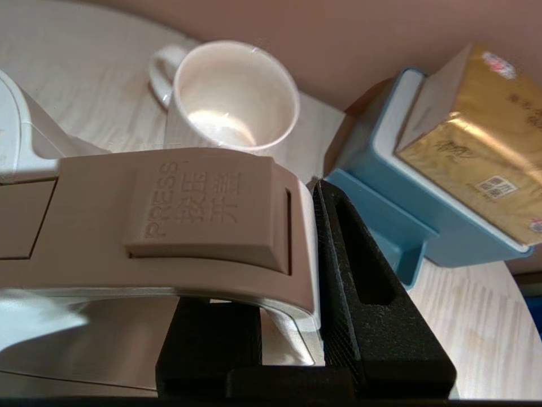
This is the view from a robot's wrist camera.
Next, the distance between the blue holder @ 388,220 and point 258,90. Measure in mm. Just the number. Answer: 165
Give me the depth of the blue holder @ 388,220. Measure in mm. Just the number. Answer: 339
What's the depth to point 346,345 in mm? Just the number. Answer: 74
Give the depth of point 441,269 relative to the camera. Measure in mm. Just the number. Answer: 385
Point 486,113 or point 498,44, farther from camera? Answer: point 498,44
